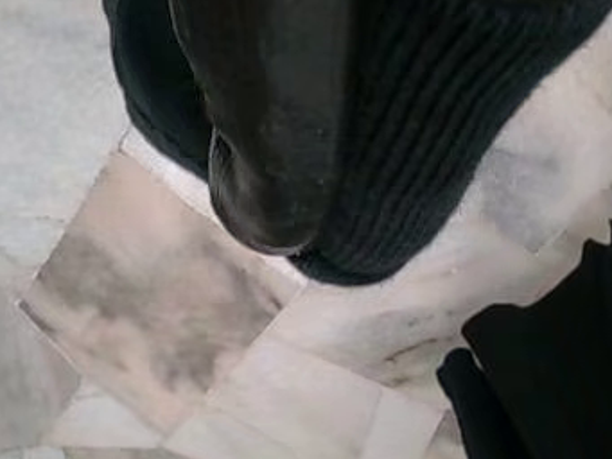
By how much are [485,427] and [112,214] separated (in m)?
0.520

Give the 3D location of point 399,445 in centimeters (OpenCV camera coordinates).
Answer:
(15.8, 36.4, 119.7)

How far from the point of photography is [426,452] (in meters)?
1.214

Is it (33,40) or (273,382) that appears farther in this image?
(273,382)

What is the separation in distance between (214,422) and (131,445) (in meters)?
0.147

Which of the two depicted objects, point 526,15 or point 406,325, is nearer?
point 526,15

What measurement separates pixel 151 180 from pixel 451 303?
45.0 cm

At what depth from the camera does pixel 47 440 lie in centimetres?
114.5

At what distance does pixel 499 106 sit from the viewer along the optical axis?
2.94 inches

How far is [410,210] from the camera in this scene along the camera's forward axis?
7.3cm

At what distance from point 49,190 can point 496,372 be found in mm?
571

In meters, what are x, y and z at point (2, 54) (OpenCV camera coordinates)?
(-0.329, -0.189, 0.809)

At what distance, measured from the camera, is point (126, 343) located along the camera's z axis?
104.1cm

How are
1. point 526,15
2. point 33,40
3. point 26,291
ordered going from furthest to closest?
point 26,291
point 33,40
point 526,15

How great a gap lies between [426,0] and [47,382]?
110.6cm

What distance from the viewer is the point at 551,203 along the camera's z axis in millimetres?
948

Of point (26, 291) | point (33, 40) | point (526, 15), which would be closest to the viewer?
point (526, 15)

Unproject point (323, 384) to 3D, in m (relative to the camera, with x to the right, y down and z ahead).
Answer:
(0.028, 0.240, 1.108)

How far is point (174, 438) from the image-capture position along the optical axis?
1160 mm

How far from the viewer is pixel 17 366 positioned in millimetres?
1054

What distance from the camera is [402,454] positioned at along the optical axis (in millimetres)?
1214

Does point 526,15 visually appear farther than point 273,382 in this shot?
No
